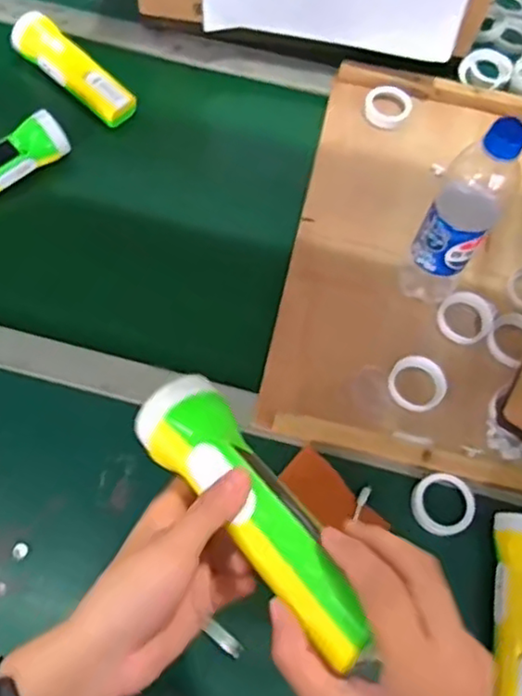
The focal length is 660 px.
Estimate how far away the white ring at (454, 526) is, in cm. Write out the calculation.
Opposite edges: (410, 504), (476, 504)
True span ≈ 5.9 cm
Apparent span = 476 − 410 = 66 px
Depth = focal length × true span ÷ apparent span = 660 × 5.9 ÷ 66 = 59.0 cm
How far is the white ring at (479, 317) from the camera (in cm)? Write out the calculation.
Opposite edges: (435, 318), (494, 318)
True span ≈ 6.1 cm
Apparent span = 494 − 435 = 59 px
Depth = focal length × true span ÷ apparent span = 660 × 6.1 ÷ 59 = 68.2 cm
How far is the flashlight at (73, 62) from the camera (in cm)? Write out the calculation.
Opposite edges: (16, 20), (126, 120)
True span ≈ 17.7 cm
Apparent span = √((126 − 16)² + (120 − 20)²) = 149 px
Depth = focal length × true span ÷ apparent span = 660 × 17.7 ÷ 149 = 78.4 cm
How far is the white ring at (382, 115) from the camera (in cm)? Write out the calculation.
Opposite edges: (362, 107), (412, 107)
True span ≈ 5.9 cm
Apparent span = 412 − 362 = 50 px
Depth = focal length × true span ÷ apparent span = 660 × 5.9 ÷ 50 = 77.9 cm
